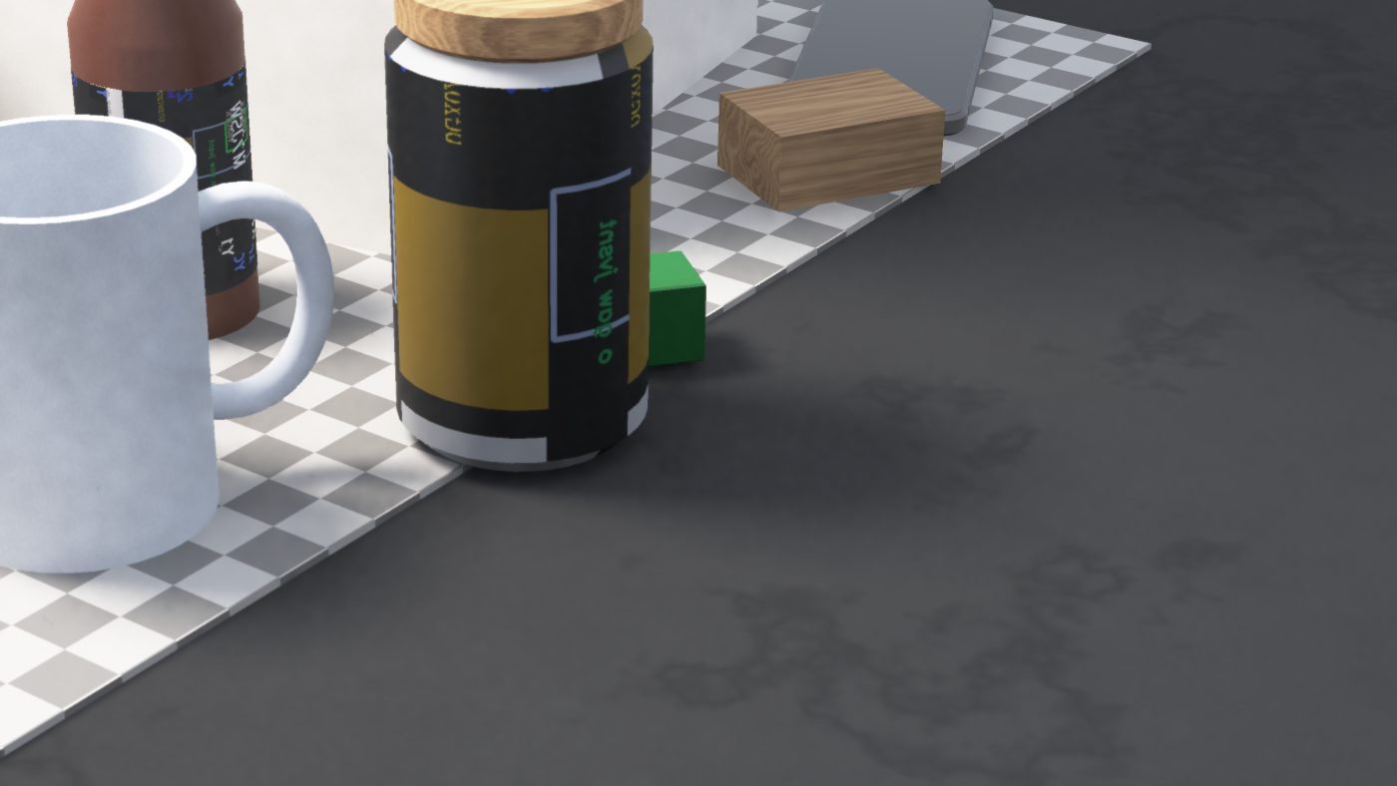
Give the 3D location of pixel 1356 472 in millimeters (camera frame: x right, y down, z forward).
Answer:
(189, 23, 747)

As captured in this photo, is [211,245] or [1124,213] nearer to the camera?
[211,245]

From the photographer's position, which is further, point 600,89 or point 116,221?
point 600,89

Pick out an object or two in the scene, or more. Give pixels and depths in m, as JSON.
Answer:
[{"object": "block", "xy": [829, 139], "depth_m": 0.898}, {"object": "phone", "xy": [904, 47], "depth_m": 1.030}]

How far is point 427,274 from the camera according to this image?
2.318ft

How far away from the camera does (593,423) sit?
2.380 feet

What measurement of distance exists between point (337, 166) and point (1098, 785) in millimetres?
365

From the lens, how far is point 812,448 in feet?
2.469

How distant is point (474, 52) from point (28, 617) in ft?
0.601

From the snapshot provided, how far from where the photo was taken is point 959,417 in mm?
772

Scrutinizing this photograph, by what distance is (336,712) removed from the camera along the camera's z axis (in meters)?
0.627

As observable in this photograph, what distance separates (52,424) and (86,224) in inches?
2.17

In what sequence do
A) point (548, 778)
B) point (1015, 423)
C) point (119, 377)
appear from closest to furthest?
point (548, 778)
point (119, 377)
point (1015, 423)

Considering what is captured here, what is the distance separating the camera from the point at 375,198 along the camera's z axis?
85.4cm

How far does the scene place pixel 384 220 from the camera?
856 mm

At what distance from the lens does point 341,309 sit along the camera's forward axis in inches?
32.40

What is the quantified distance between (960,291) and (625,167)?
187mm

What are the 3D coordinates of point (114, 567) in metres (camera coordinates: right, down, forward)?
(-0.152, 0.045, 0.680)
